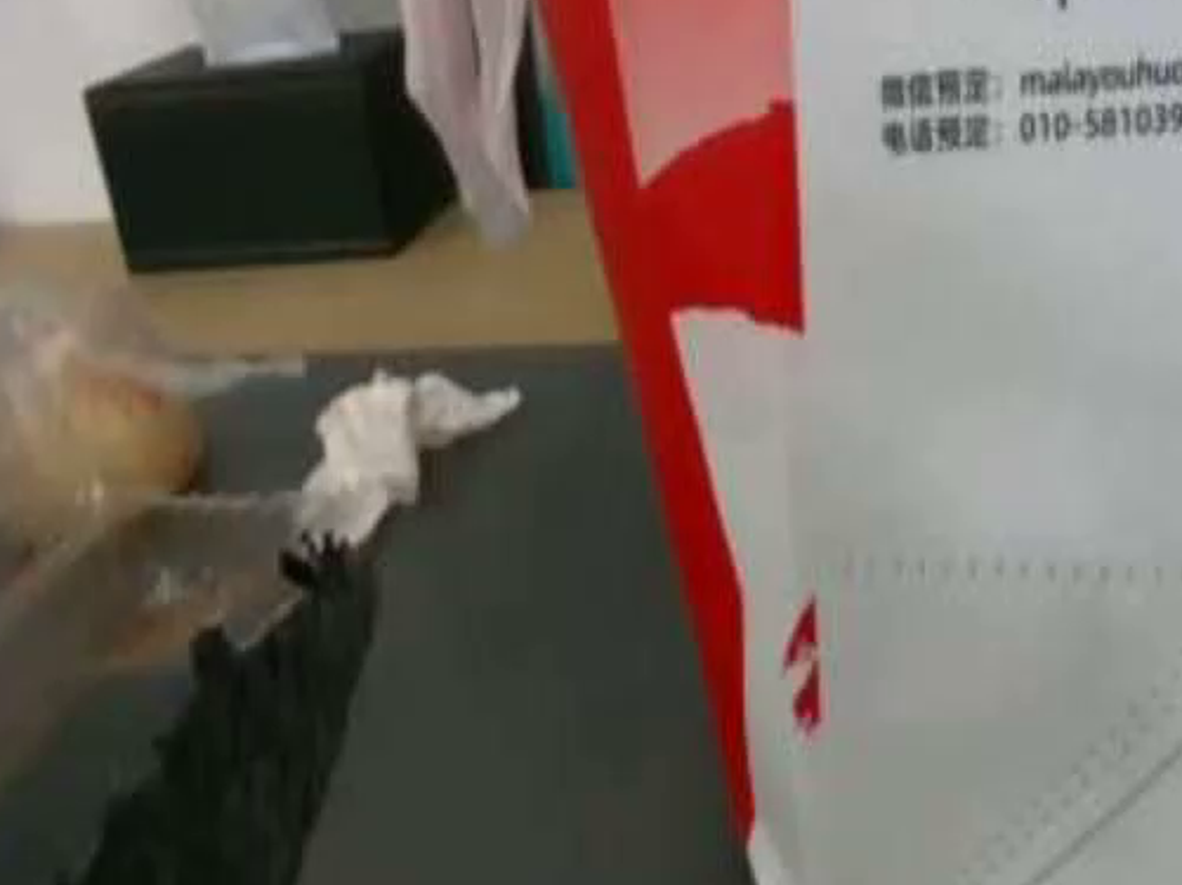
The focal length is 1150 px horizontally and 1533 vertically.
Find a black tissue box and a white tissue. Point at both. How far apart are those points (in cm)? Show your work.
Black tissue box: pixel (310, 156), depth: about 74.6 cm
White tissue: pixel (373, 428), depth: about 47.9 cm
Gap across the image: about 20.6 cm
Depth gap = 74.6 - 47.9 = 26.7 cm
Straight-line distance = sqrt(gap across the image^2 + depth gap^2) = sqrt(20.6^2 + 26.7^2) = 33.7 cm
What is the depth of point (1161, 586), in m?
0.219
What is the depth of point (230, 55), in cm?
77.3
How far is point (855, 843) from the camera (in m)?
0.248
